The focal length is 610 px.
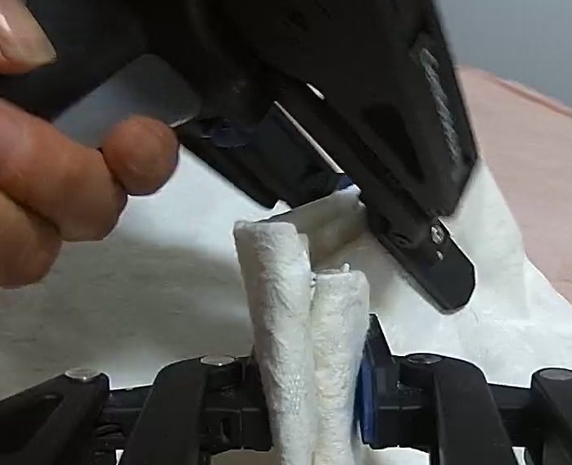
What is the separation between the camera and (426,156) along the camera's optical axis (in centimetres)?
13.9

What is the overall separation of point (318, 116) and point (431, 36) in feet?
0.122

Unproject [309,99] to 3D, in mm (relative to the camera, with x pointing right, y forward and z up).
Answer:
(6, 147, 32)

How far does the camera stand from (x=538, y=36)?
4.636ft

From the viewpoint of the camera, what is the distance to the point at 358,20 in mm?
115

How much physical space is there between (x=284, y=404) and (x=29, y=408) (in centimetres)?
4.1

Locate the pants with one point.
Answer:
[531, 295]

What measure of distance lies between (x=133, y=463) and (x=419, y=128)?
95 millimetres

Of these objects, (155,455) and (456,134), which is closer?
(155,455)

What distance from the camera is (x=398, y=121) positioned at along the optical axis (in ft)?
0.441

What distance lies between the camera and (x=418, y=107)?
5.07 inches

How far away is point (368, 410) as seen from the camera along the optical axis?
98 millimetres

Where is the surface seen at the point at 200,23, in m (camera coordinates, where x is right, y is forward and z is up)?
(-0.020, 0.136, 0.048)

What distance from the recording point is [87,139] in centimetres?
14.3

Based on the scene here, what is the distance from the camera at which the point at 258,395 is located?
0.332 ft
